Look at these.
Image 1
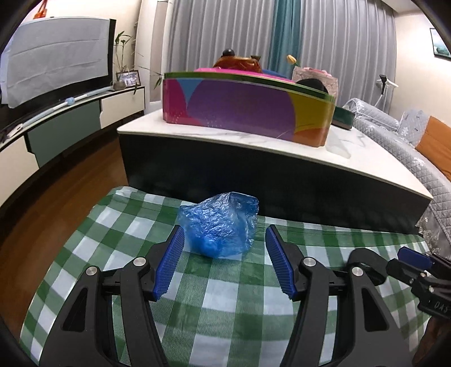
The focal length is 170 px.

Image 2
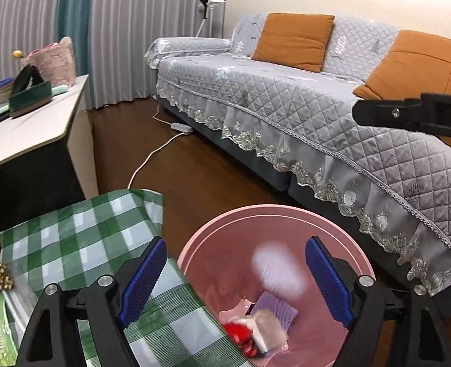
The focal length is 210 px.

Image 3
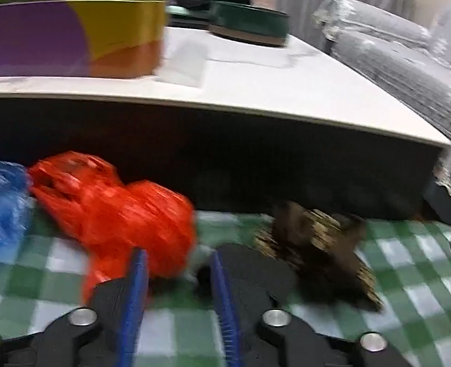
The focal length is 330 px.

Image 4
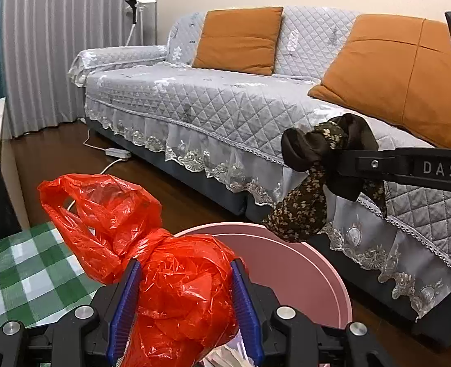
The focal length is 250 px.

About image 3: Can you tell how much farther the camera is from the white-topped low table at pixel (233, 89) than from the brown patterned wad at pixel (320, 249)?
6.6 cm
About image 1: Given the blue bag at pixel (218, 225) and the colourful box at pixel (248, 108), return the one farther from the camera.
The colourful box
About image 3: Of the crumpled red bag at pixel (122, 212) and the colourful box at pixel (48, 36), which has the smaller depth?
The crumpled red bag
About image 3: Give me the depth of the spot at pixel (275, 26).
49.8 cm
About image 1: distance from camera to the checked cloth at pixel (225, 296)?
14.3 cm
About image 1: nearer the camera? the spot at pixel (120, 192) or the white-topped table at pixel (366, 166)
The white-topped table at pixel (366, 166)
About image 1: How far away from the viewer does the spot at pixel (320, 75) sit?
54.2 cm
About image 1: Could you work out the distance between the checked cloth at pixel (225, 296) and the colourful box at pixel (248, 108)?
21.1 cm
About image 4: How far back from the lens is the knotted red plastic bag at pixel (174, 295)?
9.3 cm
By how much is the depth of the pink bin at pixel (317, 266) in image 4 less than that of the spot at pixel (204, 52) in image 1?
125.2 cm
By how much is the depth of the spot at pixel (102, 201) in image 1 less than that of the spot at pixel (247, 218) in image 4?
59.3 cm
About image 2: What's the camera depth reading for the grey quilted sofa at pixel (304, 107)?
49.8 cm
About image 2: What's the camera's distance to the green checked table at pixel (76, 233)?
20.2 cm
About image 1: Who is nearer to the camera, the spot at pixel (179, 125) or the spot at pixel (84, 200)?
The spot at pixel (179, 125)
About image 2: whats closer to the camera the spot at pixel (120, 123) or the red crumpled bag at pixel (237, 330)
The red crumpled bag at pixel (237, 330)
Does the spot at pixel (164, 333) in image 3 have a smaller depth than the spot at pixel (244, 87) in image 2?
Yes
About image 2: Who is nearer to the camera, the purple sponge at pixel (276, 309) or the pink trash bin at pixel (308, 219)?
The pink trash bin
